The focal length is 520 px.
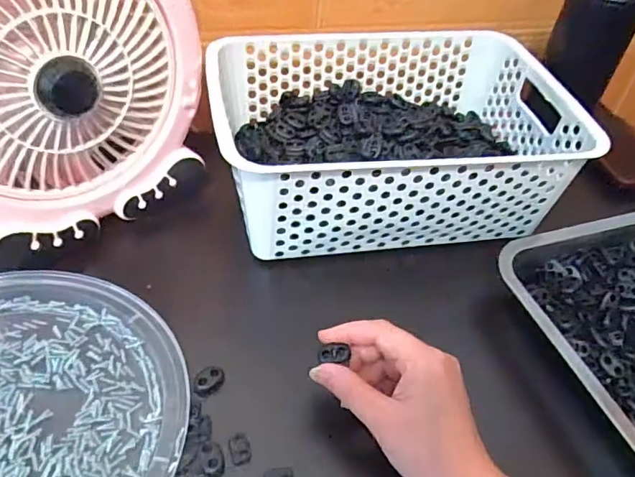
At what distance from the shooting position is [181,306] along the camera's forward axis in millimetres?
512

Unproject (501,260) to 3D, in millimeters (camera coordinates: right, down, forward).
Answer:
(151, 18, 426)

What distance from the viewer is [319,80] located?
561 mm

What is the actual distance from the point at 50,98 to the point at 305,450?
1.034 feet

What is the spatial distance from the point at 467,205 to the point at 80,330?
32.0 cm

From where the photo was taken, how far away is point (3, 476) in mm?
305

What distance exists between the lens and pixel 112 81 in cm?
40.7

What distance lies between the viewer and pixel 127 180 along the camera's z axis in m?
0.458

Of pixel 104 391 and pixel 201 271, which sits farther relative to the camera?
pixel 201 271

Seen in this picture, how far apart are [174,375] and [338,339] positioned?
11.4cm

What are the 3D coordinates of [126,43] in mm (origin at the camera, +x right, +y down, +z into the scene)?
(-148, -151, 402)

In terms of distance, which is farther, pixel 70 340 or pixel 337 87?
pixel 337 87

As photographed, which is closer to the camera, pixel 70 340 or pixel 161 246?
pixel 70 340

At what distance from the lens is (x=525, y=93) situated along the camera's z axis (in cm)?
54.0

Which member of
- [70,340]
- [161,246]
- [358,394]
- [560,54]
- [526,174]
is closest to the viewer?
[358,394]

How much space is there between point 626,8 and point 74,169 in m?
0.537

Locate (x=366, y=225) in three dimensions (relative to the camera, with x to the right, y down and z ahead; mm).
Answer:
(41, -10, 431)

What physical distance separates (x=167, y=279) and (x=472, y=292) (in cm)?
29.1

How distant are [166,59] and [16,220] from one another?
18.3 centimetres

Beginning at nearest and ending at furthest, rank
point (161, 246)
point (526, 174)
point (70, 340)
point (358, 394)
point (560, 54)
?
point (358, 394)
point (70, 340)
point (526, 174)
point (161, 246)
point (560, 54)

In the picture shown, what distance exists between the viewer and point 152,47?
428 millimetres

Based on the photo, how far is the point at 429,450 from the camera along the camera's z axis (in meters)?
0.294

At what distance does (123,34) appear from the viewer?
0.398 metres
